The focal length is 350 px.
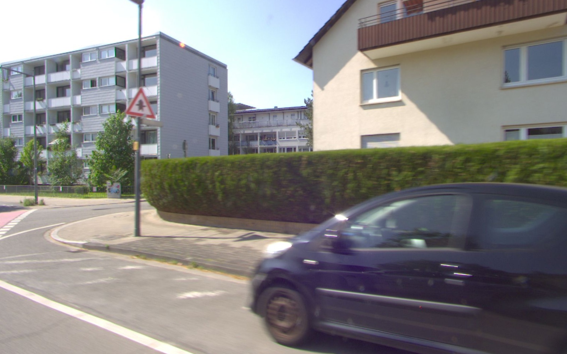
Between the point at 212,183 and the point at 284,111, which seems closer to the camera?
the point at 212,183

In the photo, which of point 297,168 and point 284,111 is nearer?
point 297,168

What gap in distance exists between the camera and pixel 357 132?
15.3m

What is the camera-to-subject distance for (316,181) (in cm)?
778

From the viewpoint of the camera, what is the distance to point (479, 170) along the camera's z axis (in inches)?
234

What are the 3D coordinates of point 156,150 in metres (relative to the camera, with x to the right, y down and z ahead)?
(-11.98, -2.46, 33.60)

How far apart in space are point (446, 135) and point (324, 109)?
5.52 m

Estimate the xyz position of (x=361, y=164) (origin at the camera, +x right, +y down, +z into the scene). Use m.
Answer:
(1.64, -0.24, 7.17)

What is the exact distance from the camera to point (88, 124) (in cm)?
3720

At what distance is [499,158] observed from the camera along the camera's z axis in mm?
5800

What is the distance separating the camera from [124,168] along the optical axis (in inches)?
1096

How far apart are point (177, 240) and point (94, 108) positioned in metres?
34.6

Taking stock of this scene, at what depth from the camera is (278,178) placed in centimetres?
835

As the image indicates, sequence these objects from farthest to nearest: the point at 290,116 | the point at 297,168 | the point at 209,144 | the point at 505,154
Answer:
1. the point at 290,116
2. the point at 209,144
3. the point at 297,168
4. the point at 505,154

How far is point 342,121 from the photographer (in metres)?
15.7

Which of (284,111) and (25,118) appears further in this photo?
(284,111)

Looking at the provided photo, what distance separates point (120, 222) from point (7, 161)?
101 ft

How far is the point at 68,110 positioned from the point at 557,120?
146 ft

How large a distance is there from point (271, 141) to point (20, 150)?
39829mm

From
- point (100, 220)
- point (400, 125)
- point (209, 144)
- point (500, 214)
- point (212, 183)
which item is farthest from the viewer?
point (209, 144)

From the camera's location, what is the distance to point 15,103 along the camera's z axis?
42.3 metres

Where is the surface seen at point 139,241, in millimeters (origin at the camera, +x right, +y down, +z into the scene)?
(-3315, 1442, 8222)

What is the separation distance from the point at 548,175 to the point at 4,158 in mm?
42410
